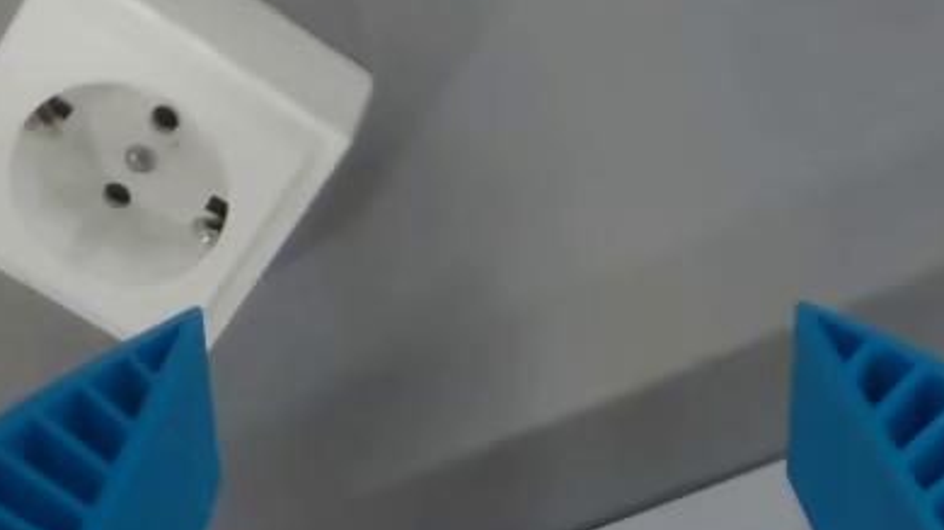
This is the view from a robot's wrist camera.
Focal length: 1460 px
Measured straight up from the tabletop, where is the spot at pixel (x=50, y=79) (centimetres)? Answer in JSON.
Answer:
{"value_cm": 4.9}
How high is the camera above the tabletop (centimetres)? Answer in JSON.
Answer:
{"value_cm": 30.6}
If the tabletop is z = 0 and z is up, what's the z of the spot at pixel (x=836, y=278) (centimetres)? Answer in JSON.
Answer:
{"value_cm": 0.0}
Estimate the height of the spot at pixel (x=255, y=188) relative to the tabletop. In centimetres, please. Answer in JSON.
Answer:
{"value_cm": 5.0}
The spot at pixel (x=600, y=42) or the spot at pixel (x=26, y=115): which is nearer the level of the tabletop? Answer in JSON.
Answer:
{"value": "spot at pixel (x=600, y=42)"}
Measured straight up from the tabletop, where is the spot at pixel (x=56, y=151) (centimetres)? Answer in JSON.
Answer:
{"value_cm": 3.9}
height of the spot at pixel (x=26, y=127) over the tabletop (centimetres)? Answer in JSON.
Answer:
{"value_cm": 4.8}
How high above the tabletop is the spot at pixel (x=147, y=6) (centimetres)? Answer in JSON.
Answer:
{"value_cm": 4.4}
